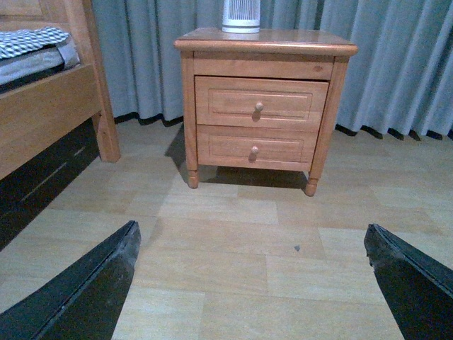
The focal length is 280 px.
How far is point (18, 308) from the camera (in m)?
0.06
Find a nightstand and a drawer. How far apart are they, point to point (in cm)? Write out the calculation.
Nightstand: pixel (263, 90), depth ≈ 78.3 cm
Drawer: pixel (230, 102), depth ≈ 80.7 cm
Gap across the image ≈ 9.6 cm
Depth gap = 80.7 - 78.3 = 2.4 cm
Straight-line distance = √(gap across the image² + depth gap²) = √(9.6² + 2.4²) = 9.9 cm
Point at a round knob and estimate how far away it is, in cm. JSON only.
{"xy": [258, 106], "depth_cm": 80.3}
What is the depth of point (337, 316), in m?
0.59
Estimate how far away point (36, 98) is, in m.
0.68
